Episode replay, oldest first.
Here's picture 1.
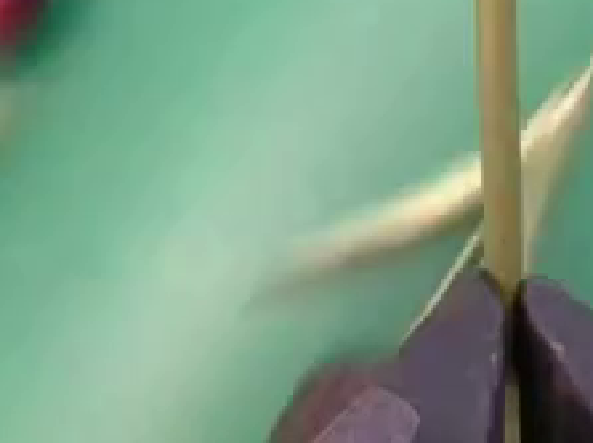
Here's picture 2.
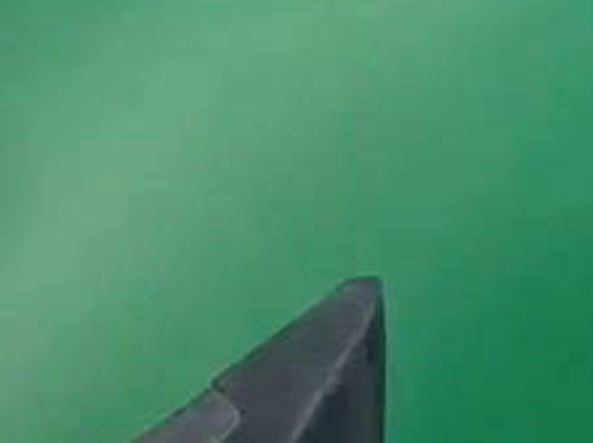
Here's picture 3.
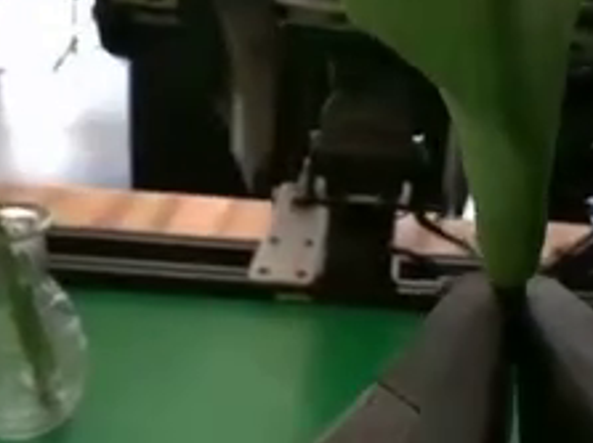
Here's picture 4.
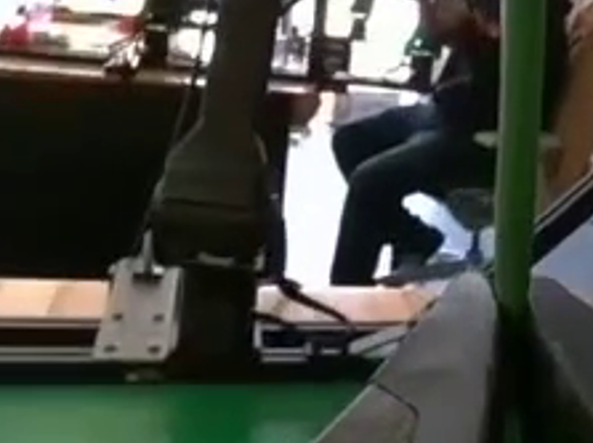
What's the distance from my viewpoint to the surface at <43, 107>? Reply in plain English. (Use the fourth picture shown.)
I'd say 1.721 m.
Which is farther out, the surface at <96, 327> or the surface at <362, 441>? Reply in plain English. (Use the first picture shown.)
The surface at <96, 327>, by depth.
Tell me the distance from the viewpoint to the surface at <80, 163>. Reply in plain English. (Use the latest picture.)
Close to 1.748 m.
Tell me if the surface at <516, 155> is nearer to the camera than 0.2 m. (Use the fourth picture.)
Yes.
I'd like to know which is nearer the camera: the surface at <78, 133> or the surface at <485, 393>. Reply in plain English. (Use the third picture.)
The nearer one is the surface at <485, 393>.
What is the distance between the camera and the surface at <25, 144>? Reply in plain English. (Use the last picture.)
Estimated at 1.724 m.
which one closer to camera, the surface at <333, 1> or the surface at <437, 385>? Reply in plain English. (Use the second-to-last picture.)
Going with the surface at <437, 385>.
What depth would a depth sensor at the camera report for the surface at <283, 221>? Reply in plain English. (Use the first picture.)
It's roughly 0.261 m from the lens.
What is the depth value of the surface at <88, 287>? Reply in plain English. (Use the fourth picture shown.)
About 0.784 m.
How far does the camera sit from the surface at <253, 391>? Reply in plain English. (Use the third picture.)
Around 0.594 m.
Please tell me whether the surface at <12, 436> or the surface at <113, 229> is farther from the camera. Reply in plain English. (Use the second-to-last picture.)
That's the surface at <113, 229>.
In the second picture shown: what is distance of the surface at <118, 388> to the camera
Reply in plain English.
It's 0.268 m away.
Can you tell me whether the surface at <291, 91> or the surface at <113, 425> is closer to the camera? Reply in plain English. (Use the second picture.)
The nearer one is the surface at <113, 425>.
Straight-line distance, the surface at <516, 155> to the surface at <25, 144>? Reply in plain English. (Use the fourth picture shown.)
Roughly 1.719 m in a straight line.
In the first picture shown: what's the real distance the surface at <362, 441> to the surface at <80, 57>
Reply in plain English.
roughly 0.227 m
